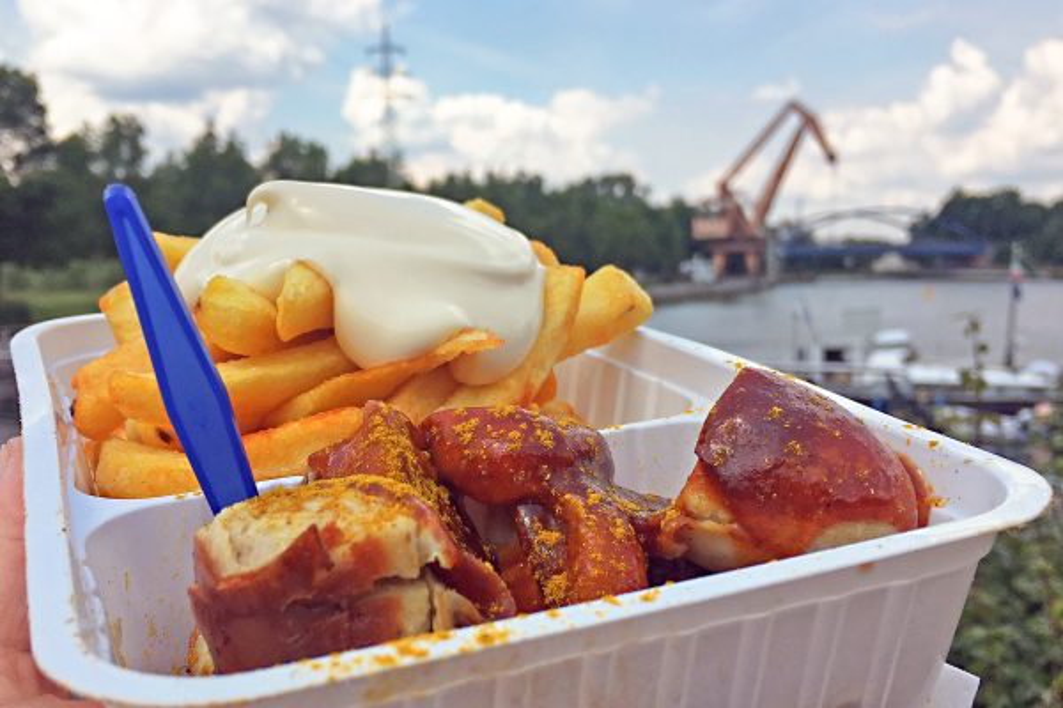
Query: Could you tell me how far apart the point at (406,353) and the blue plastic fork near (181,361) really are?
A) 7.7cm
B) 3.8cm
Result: A)
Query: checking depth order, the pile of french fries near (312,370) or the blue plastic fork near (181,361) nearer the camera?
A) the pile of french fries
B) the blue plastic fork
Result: B)
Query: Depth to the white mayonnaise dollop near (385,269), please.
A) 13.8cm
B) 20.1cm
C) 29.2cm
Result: C)
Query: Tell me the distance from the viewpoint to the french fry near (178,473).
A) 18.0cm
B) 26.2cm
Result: B)
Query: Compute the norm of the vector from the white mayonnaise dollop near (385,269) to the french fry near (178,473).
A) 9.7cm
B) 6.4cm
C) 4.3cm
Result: B)
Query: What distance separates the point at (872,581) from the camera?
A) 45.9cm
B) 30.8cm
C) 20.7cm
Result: C)
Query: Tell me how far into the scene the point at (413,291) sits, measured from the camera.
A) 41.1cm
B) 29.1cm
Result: B)
